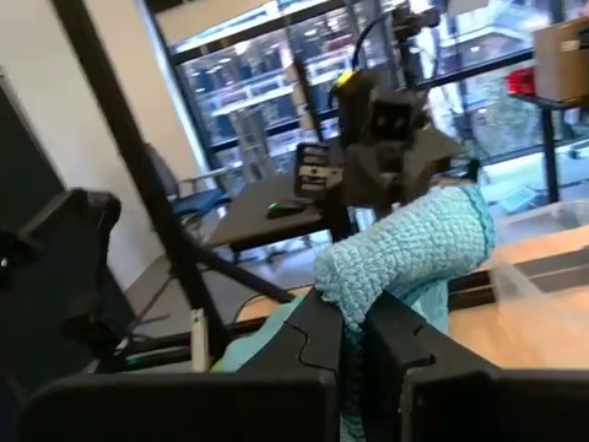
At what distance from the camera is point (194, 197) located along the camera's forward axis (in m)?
3.590

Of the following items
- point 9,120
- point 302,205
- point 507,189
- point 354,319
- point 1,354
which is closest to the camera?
point 354,319

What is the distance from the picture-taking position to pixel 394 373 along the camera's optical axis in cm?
6.3

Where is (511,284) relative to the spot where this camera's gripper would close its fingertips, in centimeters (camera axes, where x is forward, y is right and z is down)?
(42.2, 28.3, 6.8)

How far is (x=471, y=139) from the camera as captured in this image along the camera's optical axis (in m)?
3.494

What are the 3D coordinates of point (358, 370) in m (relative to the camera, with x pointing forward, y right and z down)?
(0.086, 0.014, 0.033)

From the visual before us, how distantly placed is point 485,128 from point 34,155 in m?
3.432

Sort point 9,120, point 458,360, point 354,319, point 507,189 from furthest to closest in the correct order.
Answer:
point 507,189
point 9,120
point 354,319
point 458,360

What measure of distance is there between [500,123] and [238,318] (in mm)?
3354

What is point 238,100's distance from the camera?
143.87 inches

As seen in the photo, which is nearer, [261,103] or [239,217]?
[239,217]

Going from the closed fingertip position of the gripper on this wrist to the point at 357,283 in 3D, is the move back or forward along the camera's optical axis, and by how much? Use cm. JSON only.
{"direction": "back", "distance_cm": 2.4}

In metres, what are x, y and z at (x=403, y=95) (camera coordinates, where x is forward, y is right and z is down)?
(0.394, 0.110, -0.126)

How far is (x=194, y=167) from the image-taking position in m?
3.765

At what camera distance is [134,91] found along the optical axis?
139.83 inches

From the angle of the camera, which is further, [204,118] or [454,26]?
[204,118]

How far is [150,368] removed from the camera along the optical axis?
81.6cm

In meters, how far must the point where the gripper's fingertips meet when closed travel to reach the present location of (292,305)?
0.591

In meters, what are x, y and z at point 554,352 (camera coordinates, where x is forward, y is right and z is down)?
(0.478, 0.324, 0.165)

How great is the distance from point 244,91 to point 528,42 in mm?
2454

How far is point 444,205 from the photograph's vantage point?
97 mm

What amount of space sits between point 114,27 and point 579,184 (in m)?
3.911

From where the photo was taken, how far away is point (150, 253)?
12.751ft

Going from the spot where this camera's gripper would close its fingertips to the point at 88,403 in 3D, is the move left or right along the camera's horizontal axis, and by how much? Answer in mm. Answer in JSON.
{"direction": "left", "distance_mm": 33}

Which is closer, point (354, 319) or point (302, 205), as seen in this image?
point (354, 319)

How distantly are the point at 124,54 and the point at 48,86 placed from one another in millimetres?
693

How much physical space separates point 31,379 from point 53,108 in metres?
1.991
